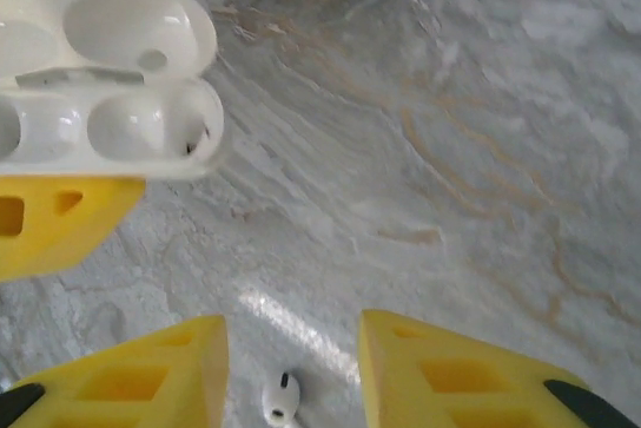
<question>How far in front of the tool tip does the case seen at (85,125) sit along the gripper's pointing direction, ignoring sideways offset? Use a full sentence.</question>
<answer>Along where the gripper points, the separation between its tips and the case seen at (85,125) is 1.5 cm.</answer>
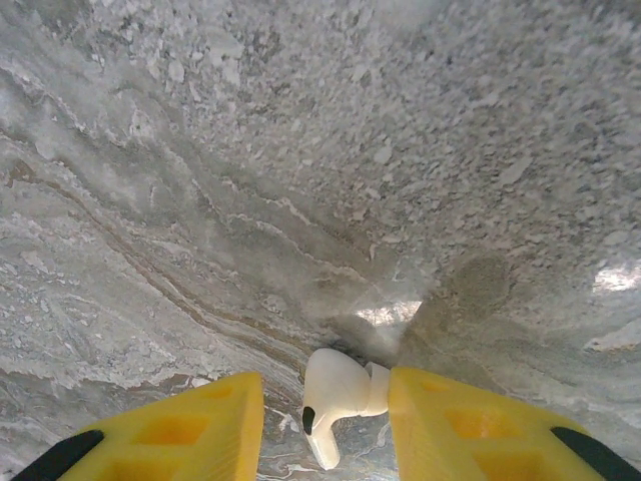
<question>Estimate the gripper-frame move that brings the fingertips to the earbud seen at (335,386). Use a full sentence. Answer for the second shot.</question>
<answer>In the end effector's own frame, reaching the earbud seen at (335,386) takes a move of 0.2 cm to the right, 0.4 cm up and 0.3 cm back.</answer>
